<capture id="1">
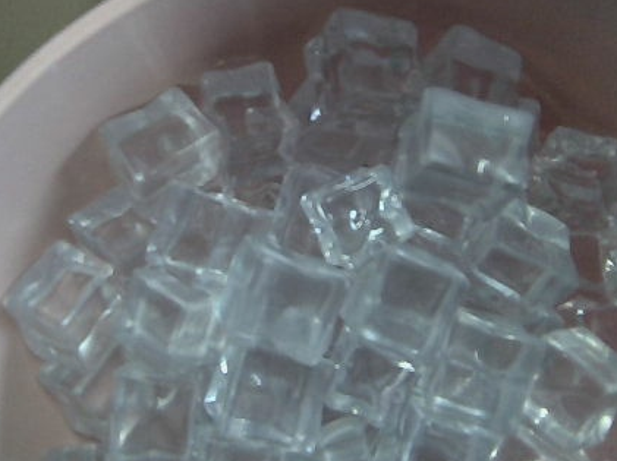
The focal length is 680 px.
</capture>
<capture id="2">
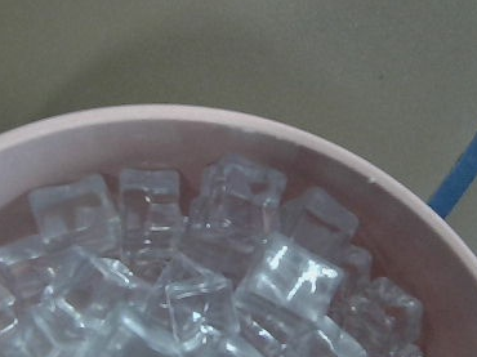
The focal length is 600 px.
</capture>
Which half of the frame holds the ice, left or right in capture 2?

Left.

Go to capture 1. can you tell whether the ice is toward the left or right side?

Left.

